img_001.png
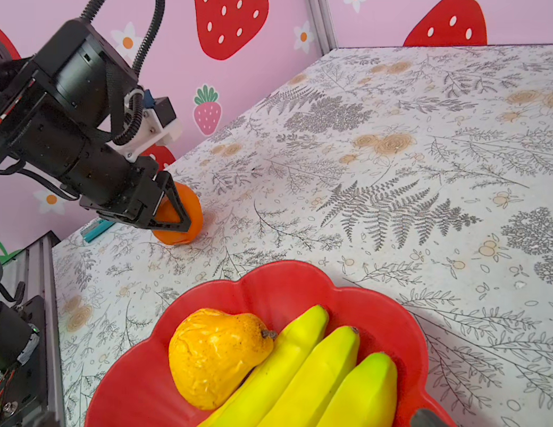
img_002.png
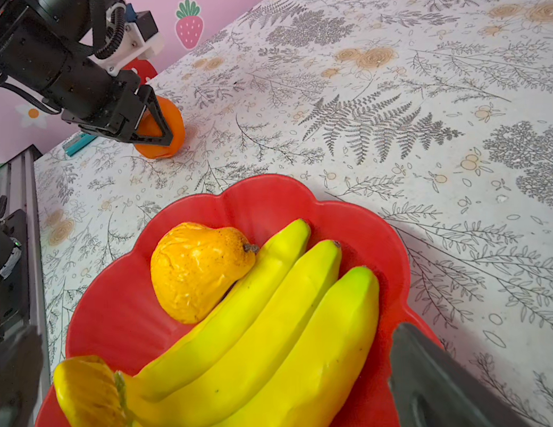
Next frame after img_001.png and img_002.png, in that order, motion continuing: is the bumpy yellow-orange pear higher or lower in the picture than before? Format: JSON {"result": "higher"}
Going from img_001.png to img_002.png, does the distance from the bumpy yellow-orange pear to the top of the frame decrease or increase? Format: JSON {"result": "decrease"}
